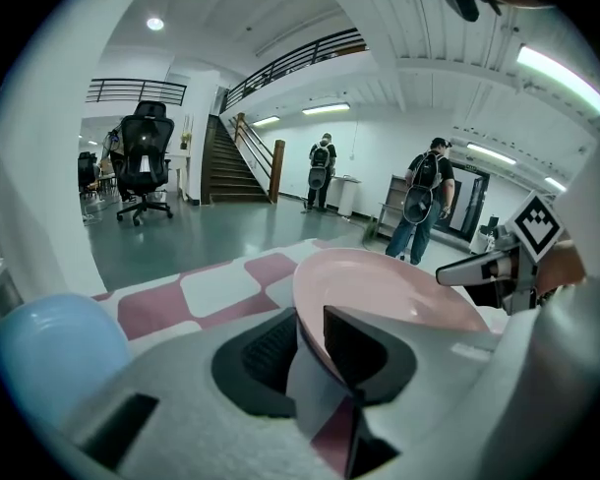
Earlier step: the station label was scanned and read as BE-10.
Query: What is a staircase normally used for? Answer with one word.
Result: Climbing
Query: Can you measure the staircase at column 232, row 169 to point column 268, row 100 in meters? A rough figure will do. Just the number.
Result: 2.0
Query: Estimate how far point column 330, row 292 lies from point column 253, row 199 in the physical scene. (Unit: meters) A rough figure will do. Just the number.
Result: 2.9
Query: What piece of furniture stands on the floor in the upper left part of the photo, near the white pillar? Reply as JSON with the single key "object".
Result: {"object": "office chair"}
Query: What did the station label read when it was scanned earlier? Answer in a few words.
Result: It read BE-10.
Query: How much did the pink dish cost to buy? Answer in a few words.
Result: Can't tell from the photo.
